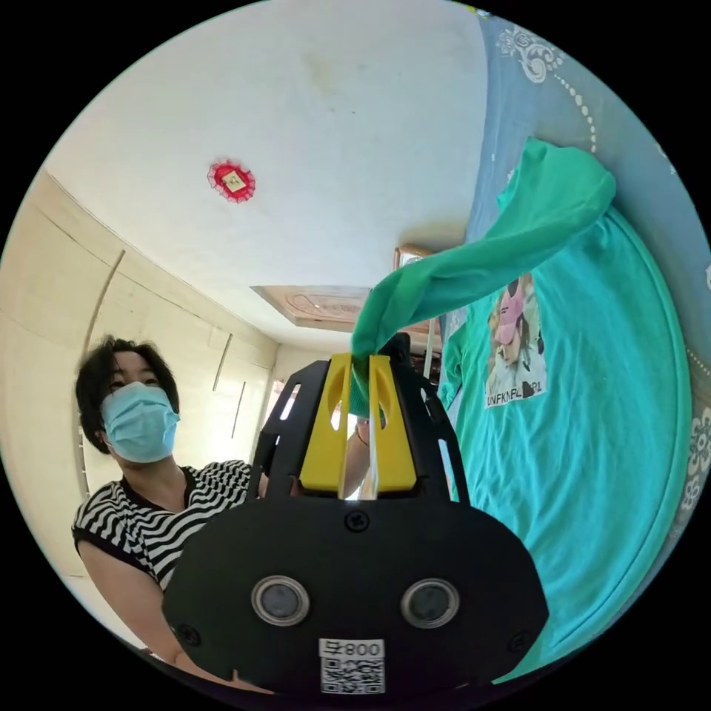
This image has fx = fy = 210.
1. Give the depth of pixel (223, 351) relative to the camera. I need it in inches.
110.6 inches
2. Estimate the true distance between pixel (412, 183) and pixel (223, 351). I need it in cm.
321.1 centimetres
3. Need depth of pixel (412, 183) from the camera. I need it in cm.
66.6 centimetres
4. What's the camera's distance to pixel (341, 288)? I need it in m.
1.822 metres
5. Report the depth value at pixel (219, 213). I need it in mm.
957 millimetres
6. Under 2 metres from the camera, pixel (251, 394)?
nope
